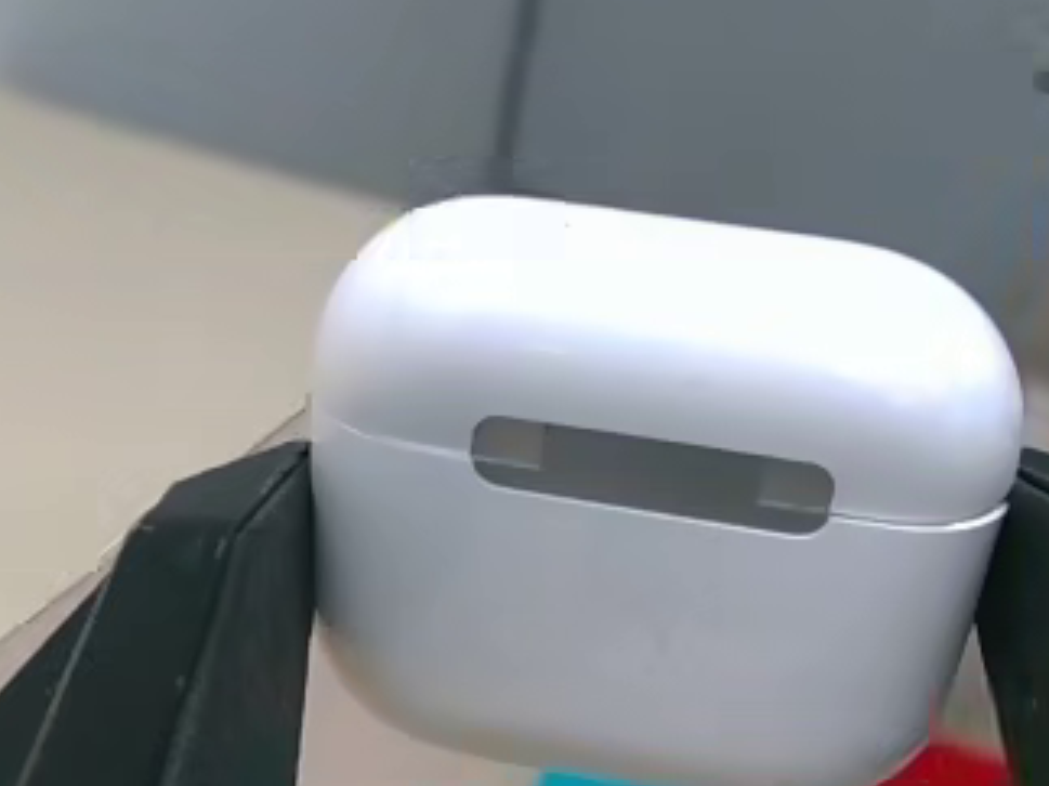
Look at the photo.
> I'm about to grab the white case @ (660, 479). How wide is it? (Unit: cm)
5 centimeters
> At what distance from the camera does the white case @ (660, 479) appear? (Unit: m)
0.09 meters
